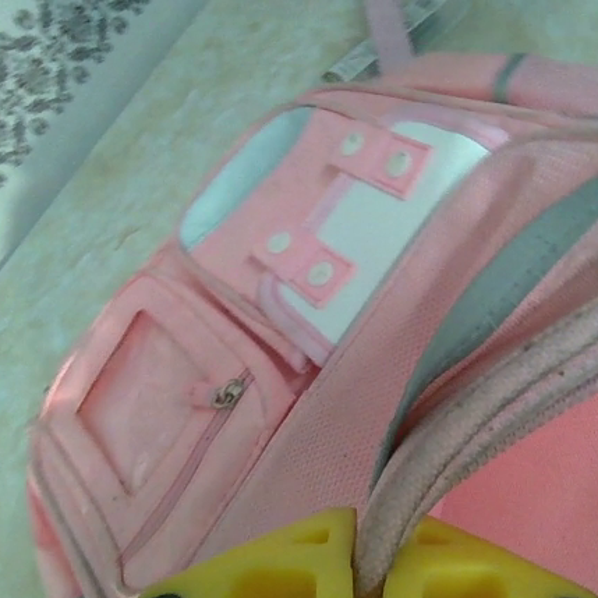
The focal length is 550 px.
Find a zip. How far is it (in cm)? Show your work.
Pixel: (227, 396)
Opposite edges: (127, 560), (241, 375)
Span in the image = sqrt((241 - 127)**2 + (560 - 375)**2) = 217 px
Physical span ~ 9.3 cm
Depth = focal length * physical span / span in the image = 550 * 9.3 / 217 = 23.6 cm
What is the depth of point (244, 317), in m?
0.250
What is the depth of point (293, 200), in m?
0.271
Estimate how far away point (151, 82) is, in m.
0.516
